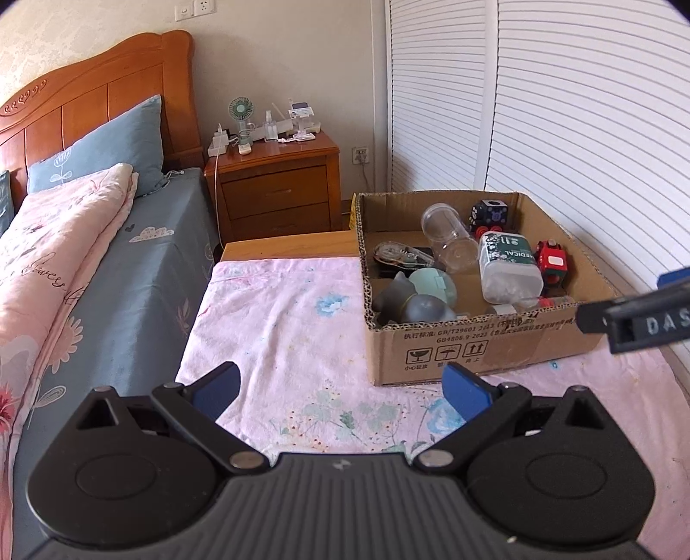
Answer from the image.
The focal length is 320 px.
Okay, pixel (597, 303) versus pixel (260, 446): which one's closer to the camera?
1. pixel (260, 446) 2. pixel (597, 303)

2. pixel (597, 303)

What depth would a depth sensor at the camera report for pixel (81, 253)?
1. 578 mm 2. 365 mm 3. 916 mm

1. 578 mm

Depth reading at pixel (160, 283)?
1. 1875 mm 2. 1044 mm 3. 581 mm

3. 581 mm

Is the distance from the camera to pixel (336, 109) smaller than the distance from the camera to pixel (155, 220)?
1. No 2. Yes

1. No

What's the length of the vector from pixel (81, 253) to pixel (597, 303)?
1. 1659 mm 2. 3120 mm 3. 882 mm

3. 882 mm

